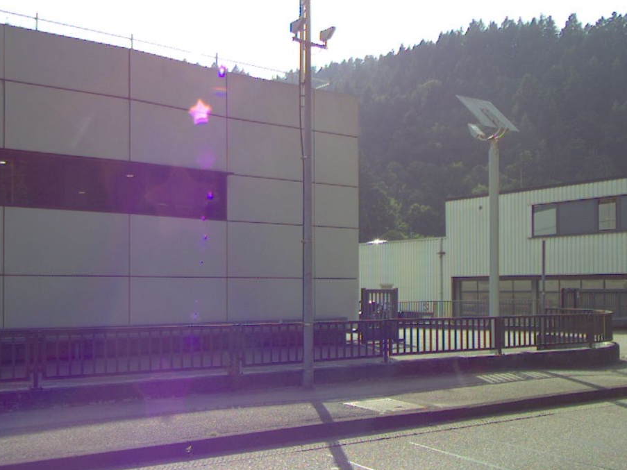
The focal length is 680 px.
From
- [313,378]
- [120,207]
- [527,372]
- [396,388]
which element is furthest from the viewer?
[120,207]

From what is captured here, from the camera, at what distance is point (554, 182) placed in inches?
1372

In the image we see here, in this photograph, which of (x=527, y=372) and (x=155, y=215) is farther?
(x=155, y=215)

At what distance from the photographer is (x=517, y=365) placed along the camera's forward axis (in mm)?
11268

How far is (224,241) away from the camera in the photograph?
1813 cm

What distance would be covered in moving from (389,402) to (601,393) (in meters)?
3.39

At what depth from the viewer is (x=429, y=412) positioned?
24.7 feet

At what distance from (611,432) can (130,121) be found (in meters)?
12.5

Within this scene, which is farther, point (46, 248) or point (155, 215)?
point (155, 215)

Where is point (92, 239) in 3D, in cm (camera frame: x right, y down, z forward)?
(-514, 8, 1531)

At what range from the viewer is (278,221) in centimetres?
1934

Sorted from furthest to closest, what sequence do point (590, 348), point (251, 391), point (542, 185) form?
1. point (542, 185)
2. point (590, 348)
3. point (251, 391)

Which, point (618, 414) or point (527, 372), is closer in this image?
point (618, 414)

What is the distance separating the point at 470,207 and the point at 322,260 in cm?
1977

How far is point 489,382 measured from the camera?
9.29 m

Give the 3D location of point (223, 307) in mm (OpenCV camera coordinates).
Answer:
(-2430, 1850, 17973)

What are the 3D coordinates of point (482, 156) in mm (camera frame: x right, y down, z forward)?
(3119, -1405, 13841)

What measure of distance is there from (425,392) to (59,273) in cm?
955

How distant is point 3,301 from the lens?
13.9 m

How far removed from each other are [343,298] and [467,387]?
12.0 m

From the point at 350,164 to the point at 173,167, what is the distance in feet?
20.1

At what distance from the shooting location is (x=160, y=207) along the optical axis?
56.1ft

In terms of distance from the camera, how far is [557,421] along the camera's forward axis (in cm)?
762
